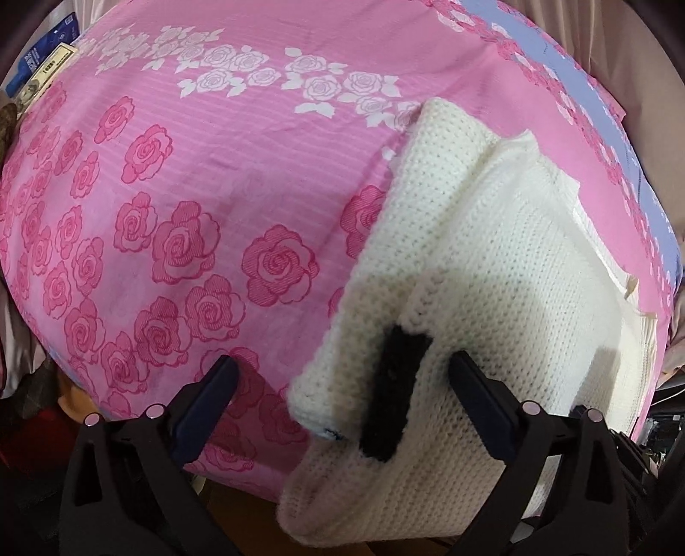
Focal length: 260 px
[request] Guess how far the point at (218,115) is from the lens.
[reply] approximately 11.5 cm
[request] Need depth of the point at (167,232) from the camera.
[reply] approximately 10.7 cm
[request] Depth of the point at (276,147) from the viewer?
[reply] approximately 11.6 cm
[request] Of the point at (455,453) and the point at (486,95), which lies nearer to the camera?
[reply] the point at (455,453)
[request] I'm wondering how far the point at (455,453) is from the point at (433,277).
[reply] approximately 7.8 cm
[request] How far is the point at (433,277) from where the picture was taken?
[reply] approximately 10.1 cm
